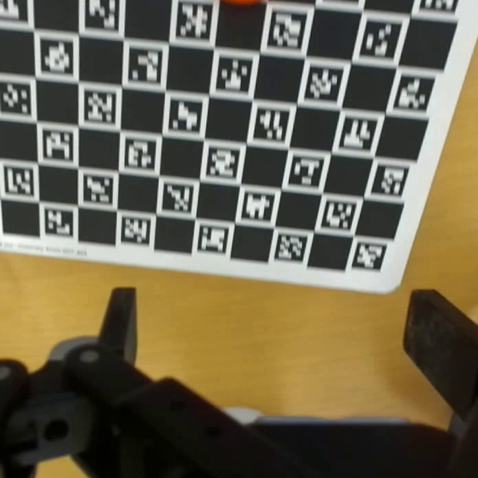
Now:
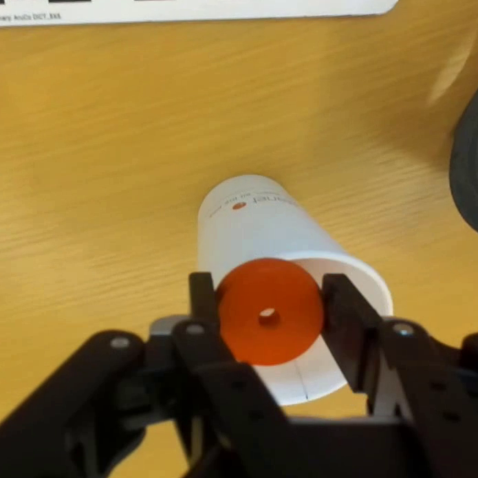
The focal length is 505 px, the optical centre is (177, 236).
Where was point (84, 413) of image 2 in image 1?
on the gripper
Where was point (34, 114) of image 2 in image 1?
[49, 323]
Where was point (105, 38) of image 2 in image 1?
[124, 273]
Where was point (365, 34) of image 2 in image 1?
[367, 304]
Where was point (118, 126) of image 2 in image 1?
hidden
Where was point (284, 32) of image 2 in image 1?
[289, 292]
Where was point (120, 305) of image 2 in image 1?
out of view
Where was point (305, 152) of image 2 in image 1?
[302, 395]
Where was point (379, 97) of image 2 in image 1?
[379, 359]
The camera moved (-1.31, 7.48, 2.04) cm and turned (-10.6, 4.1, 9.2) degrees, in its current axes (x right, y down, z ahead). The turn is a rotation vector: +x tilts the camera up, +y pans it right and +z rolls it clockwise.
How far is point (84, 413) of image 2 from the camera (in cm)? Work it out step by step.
Match in image 1: it moves with the camera, so can't triangulate
Estimated depth ≈ 9.5 cm
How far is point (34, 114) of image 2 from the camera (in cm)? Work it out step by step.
Match in image 1: (49, 323)
Lens distortion: small
Corrected for the turn = (49, 323) rotated by (10.6, -4.1, -9.2) degrees = (21, 252)
Parallax in y = 252 - 114 = 138 px
Pixels from centre = 252 - 236 = 16 px
Depth = (focal length * move down - pixels from centre * move ahead) / parallax = (505 * 7.48 - 16 * 2.04) / 138 = (3777.4 - 32.64) / 138 = 3744.76 / 138 = 27.1 cm
